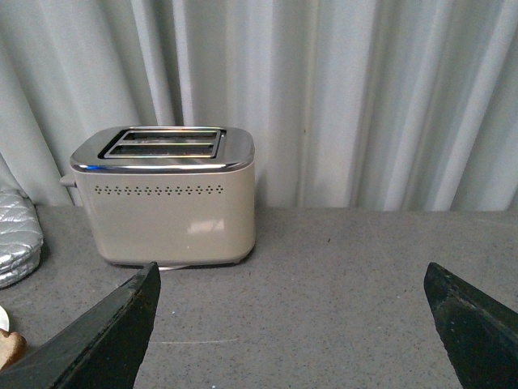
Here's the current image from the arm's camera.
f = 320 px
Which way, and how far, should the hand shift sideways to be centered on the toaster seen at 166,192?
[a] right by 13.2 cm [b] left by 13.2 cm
[b]
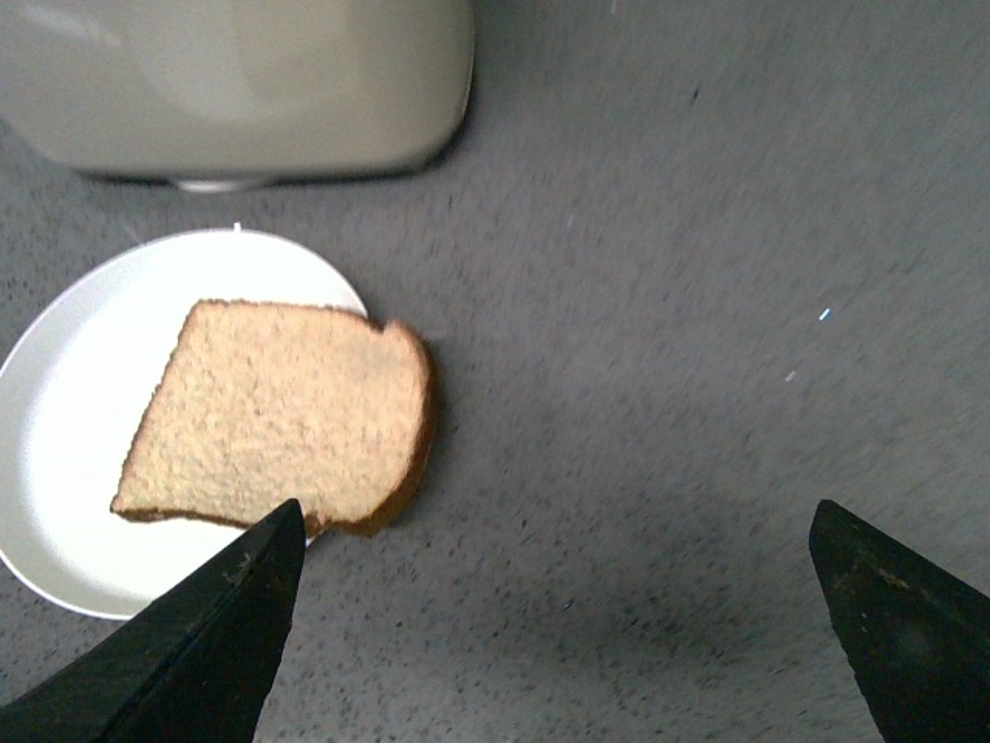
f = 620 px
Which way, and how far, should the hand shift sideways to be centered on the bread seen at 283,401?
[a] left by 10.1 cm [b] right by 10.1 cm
[a]
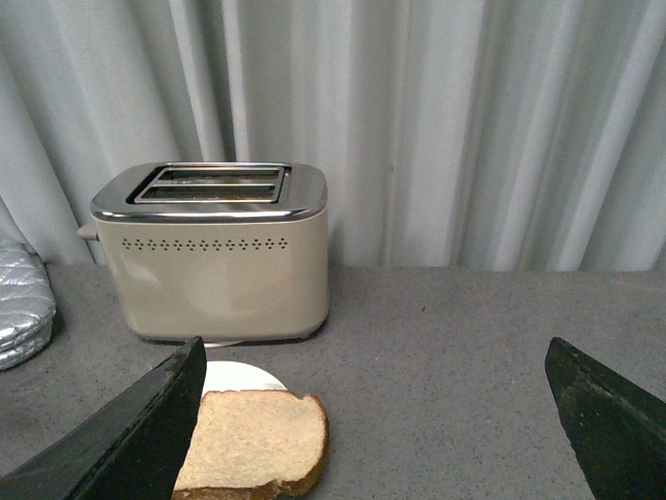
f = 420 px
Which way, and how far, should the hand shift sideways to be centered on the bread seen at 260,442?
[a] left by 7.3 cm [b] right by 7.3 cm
[a]
